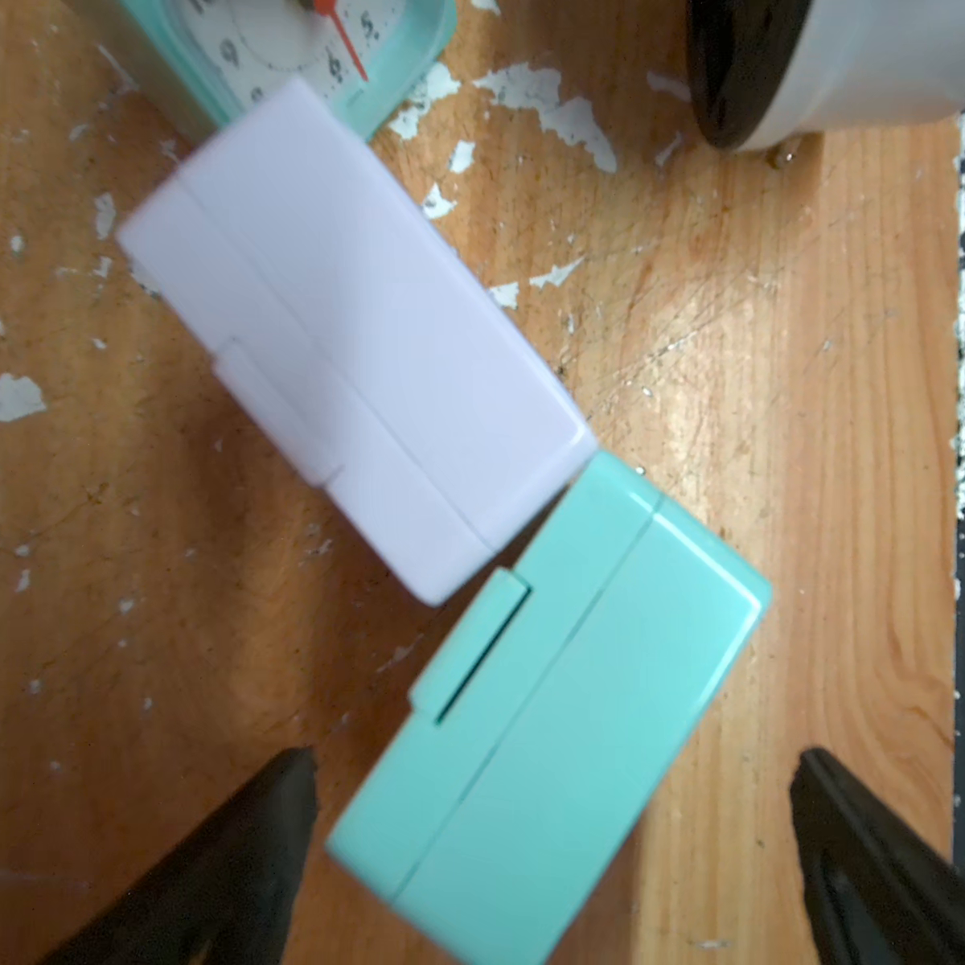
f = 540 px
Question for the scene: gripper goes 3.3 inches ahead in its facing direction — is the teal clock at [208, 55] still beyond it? No.
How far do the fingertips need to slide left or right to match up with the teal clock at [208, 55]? Close to 53 millimeters to the left.
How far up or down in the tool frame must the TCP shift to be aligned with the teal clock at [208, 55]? Shift 104 millimeters up.
